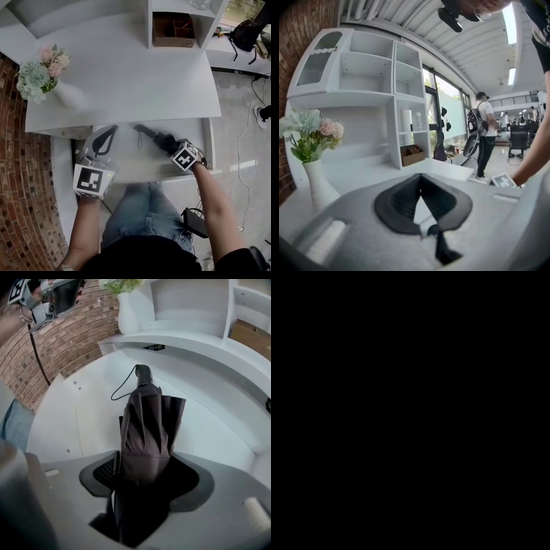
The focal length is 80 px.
Operator: I want to know how far the umbrella near column 148, row 430 is from the camera.
Robot: 80 mm
Operator: What is the distance between the camera and the point at column 161, row 458?
Robot: 75 mm
Operator: Can you tell how far the point at column 107, row 426 is from the camera?
Robot: 181 mm
Operator: How far away from the viewer does the point at column 190, row 421 sit?
Robot: 146 mm
Operator: How far is the point at column 126, row 459 from where the picture was taken?
Robot: 82 mm
Operator: Estimate depth: the point at column 115, row 367.
Robot: 312 mm
Operator: how far is it the point at column 190, row 421 to the umbrella near column 148, row 430
Robot: 122 mm
